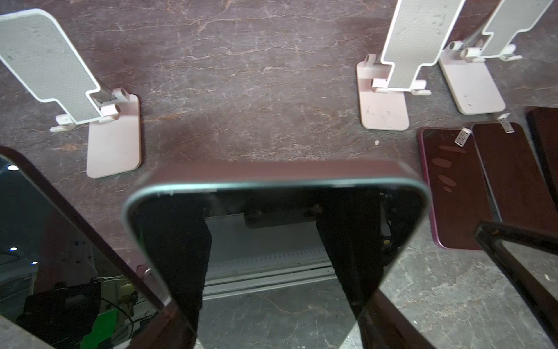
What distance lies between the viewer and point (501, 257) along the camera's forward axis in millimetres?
126

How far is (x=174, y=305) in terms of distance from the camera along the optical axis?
0.230 ft

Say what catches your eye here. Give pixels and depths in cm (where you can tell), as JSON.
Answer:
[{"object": "phone stand", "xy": [141, 270]}, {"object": "spare phone", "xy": [54, 247], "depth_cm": 11.2}]

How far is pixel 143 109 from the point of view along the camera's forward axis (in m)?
0.29

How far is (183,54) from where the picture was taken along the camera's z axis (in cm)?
31.7

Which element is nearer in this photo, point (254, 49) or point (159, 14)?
point (254, 49)

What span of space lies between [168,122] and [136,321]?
22.4 cm

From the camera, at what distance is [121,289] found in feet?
0.44

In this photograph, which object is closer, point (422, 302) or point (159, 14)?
point (422, 302)

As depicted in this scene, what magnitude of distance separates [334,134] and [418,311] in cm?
21.6

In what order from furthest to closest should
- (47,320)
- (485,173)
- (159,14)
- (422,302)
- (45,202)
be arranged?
(159,14) → (485,173) → (422,302) → (47,320) → (45,202)

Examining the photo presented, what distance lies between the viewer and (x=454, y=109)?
29.0 centimetres

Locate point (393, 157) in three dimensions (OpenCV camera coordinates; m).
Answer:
(0.159, -0.020, 0.268)

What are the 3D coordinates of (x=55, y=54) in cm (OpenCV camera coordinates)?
(-21.2, -10.6, 18.8)

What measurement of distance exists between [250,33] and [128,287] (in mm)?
360

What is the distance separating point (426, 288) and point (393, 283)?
37mm

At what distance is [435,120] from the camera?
285 mm

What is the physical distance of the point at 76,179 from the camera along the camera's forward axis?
0.25 metres
